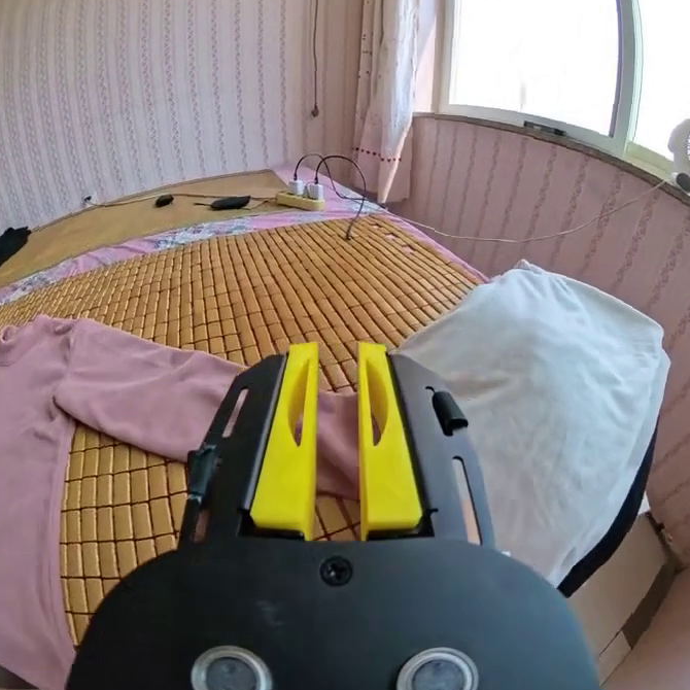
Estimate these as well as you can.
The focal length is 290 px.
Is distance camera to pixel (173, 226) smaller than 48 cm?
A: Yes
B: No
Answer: B
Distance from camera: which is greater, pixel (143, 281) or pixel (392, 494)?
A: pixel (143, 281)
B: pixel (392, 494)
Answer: A
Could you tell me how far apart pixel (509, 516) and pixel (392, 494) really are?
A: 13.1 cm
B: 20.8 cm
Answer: B
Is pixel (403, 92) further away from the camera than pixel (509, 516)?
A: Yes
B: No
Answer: A
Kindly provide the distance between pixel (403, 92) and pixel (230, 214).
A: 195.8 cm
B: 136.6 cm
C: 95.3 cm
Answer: B
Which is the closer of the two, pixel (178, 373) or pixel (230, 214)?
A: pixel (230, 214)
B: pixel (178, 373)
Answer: B
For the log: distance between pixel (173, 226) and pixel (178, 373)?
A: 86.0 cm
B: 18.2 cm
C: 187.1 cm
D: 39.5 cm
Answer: A
